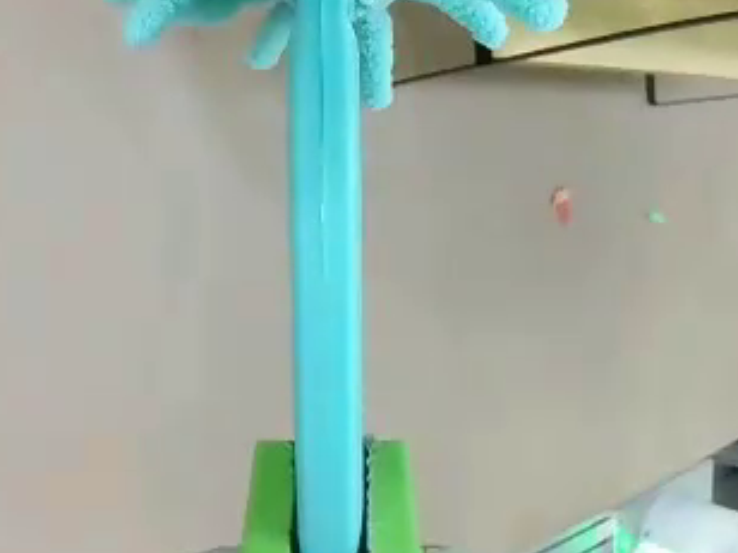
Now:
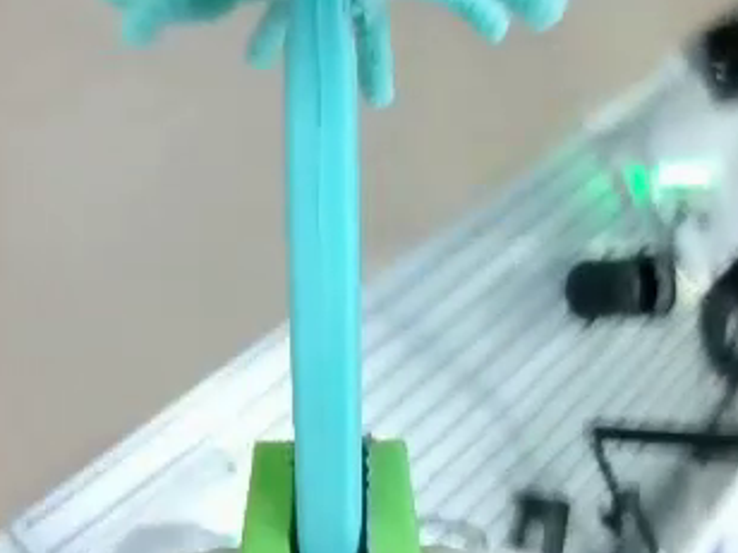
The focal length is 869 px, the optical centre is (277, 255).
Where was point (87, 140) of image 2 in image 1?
[194, 437]
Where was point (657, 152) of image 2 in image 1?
[651, 525]
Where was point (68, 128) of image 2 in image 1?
[181, 420]
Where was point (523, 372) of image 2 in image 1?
out of view
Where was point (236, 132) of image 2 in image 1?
hidden
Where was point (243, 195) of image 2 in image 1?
hidden
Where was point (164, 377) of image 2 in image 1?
out of view
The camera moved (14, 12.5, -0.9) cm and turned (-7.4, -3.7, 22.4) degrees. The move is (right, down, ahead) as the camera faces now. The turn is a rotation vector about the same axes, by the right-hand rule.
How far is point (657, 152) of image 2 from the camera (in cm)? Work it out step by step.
Match in image 1: (651, 525)
Lens distortion: too large to triangulate
Depth: about 99.9 cm
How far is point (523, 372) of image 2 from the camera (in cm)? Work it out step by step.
Match in image 1: out of view, so can't triangulate
Depth: about 90.2 cm
